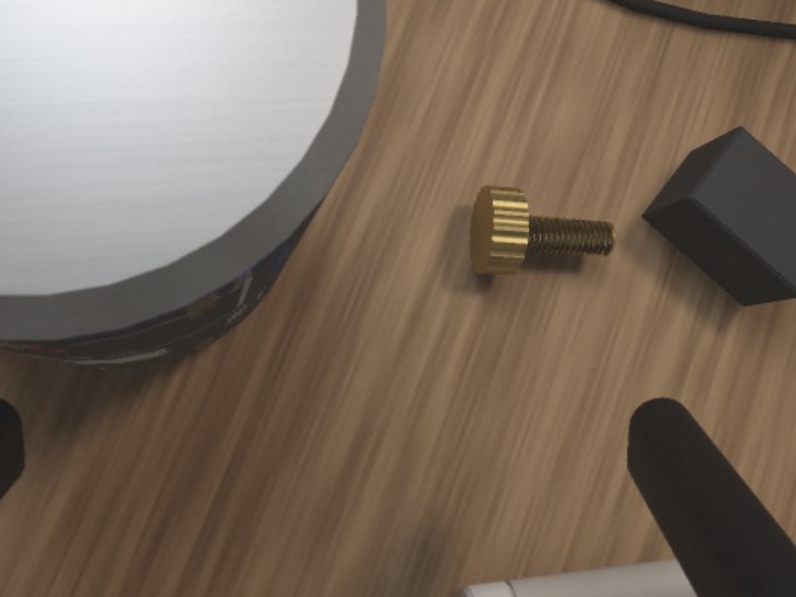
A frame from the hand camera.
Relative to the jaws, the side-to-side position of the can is 2 centimetres to the left.
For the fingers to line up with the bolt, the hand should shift 4 centimetres to the right.
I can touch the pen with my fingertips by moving 7 centimetres to the right, 5 centimetres down and 4 centimetres forward.
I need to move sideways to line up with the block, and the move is 9 centimetres to the right.
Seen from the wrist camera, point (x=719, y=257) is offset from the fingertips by 8 centimetres to the right.
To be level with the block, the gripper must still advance 6 centimetres.
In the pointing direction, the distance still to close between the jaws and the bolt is 5 centimetres.
